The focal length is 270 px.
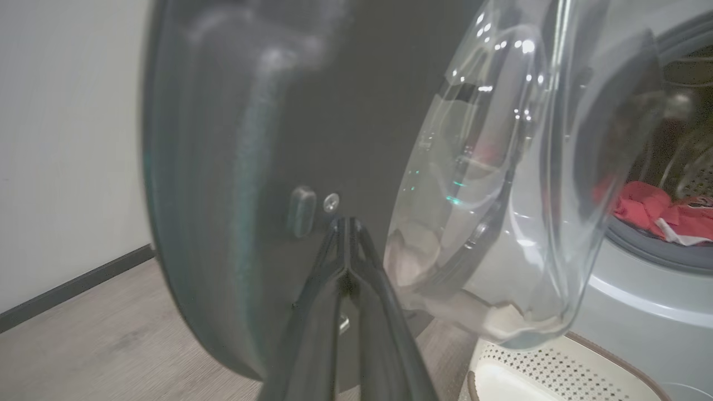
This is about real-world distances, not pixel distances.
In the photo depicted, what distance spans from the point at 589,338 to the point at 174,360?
32.59 inches

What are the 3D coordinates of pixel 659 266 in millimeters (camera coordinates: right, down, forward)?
(476, 87, 403)

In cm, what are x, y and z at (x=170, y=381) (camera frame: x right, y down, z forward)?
(-36.5, 33.5, 51.6)

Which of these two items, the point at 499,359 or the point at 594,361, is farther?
the point at 499,359

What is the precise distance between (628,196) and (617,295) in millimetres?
173

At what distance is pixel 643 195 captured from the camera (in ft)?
1.465

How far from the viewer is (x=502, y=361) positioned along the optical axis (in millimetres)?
573

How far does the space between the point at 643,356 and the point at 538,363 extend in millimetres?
172

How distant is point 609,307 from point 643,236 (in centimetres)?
13.3

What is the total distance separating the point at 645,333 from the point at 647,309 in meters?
0.051

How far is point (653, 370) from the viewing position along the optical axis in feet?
1.473

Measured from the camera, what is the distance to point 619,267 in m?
0.437

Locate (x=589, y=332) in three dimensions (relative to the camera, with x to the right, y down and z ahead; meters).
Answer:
(0.440, 0.230, 0.497)

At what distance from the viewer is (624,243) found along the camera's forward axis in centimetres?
42.3

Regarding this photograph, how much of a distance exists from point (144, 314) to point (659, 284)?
1009mm

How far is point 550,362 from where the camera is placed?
51.8 centimetres

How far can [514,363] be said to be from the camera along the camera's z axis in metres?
0.561

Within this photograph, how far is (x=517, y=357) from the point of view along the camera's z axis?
1.811 feet

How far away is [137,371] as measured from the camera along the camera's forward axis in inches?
20.59
